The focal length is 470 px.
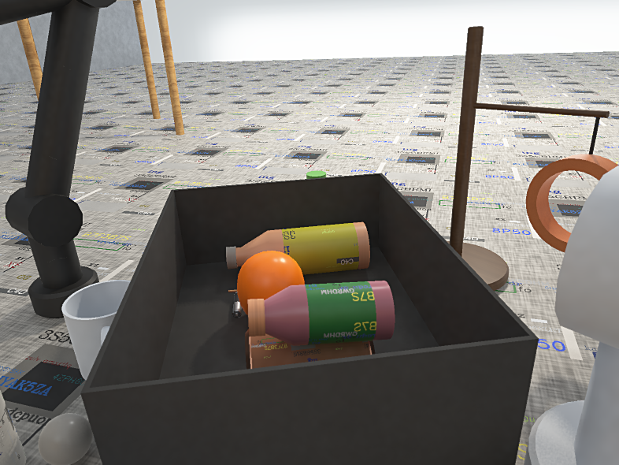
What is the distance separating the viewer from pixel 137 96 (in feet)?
8.490

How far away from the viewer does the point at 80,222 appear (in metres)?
0.573

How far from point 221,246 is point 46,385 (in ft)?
0.953

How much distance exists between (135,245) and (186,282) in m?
0.181

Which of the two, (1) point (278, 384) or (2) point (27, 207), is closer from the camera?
(1) point (278, 384)

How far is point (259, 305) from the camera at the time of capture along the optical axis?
37.5 centimetres

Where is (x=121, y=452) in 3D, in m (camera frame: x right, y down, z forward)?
(-0.125, 0.147, 0.313)

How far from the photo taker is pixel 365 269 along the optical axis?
663 mm

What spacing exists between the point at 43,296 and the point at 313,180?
377 millimetres

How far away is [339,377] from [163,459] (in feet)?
0.436

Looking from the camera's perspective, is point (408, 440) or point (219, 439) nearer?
point (219, 439)

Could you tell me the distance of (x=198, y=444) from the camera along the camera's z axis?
0.319m

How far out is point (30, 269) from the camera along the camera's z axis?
713 millimetres

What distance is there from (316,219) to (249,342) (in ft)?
1.052

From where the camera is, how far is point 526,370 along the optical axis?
0.330 m

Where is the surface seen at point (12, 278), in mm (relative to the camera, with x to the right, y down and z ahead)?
(-435, 68, 689)

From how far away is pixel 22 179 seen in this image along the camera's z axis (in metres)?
1.172

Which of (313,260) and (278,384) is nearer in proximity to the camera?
(278,384)

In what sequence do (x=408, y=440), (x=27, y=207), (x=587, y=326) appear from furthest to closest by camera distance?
(x=27, y=207)
(x=408, y=440)
(x=587, y=326)

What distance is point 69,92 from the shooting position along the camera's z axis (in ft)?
1.769

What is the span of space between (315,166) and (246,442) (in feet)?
2.934

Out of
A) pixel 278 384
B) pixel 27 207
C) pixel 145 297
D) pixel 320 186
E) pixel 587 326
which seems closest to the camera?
pixel 587 326

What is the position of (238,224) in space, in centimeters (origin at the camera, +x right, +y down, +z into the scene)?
(-10.3, -1.2, 68.2)
